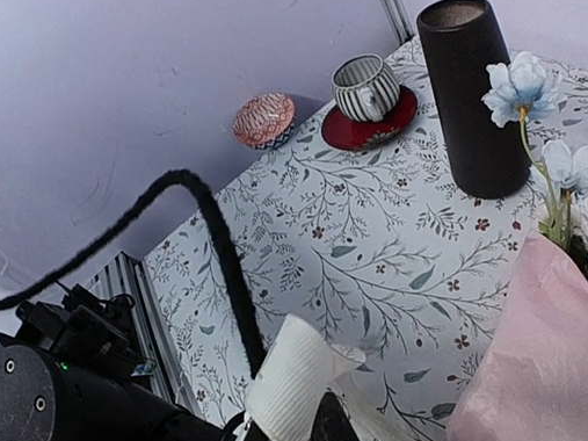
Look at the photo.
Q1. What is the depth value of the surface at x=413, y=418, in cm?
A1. 31.3 cm

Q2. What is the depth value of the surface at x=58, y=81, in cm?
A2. 51.9 cm

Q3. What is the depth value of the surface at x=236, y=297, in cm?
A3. 49.2 cm

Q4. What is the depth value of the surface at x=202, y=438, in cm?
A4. 17.8 cm

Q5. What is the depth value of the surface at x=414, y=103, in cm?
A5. 54.9 cm

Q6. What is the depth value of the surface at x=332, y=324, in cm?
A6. 41.7 cm

